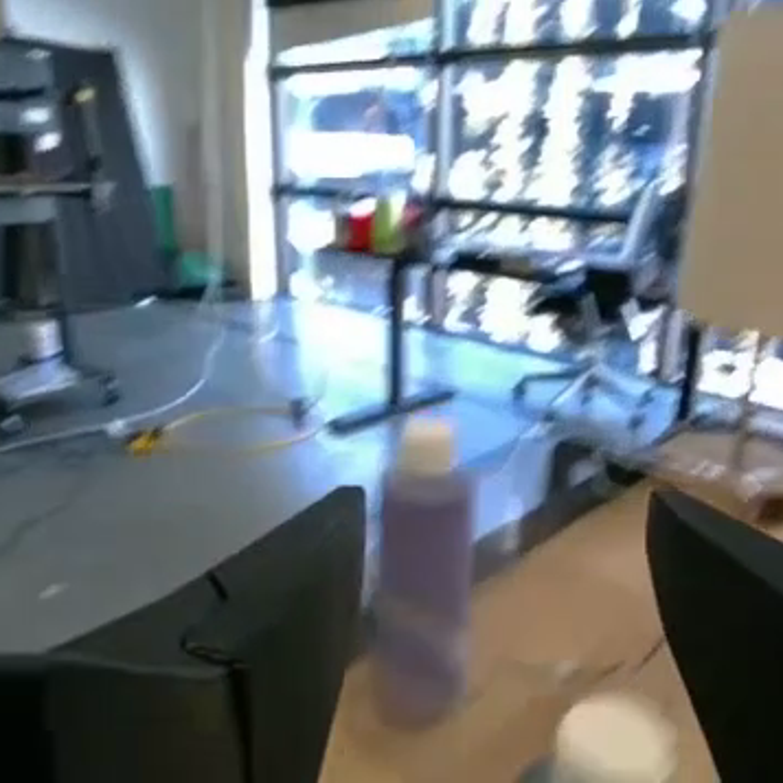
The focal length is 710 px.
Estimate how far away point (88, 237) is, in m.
4.384
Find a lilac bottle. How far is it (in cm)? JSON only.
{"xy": [424, 545], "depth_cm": 34.7}
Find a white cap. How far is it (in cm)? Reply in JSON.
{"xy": [615, 740], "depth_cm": 17.4}
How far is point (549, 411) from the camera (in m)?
3.276
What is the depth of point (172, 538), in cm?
213.2
